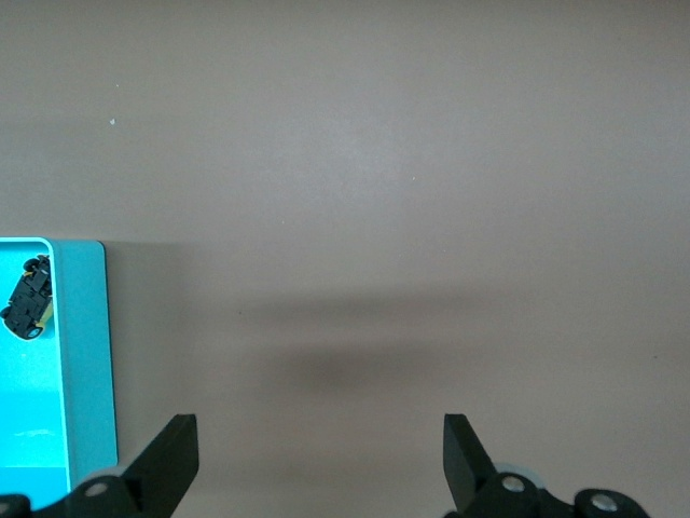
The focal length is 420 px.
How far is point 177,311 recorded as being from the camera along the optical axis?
1.719ft

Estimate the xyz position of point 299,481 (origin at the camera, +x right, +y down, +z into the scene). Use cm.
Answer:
(-6.5, 28.8, 55.0)

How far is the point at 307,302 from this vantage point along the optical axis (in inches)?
20.43

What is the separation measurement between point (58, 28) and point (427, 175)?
46.4 centimetres

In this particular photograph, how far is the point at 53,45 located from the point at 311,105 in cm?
31.0

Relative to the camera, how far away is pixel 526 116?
1.591 ft

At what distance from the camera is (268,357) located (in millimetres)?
529

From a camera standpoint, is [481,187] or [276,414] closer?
[481,187]

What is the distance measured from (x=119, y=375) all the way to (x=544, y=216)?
0.570 metres

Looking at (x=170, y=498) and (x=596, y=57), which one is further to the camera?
(x=596, y=57)

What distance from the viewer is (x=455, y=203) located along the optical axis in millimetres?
499

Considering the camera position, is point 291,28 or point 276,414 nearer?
point 291,28

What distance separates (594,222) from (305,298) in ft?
1.185

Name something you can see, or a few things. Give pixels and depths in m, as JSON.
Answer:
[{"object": "car", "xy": [29, 297], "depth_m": 0.494}]

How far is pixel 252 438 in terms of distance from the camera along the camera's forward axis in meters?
0.543

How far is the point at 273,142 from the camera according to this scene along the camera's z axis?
0.495 m

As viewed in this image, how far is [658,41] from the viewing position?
0.471m

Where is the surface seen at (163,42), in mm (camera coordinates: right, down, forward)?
(-216, -258, 484)
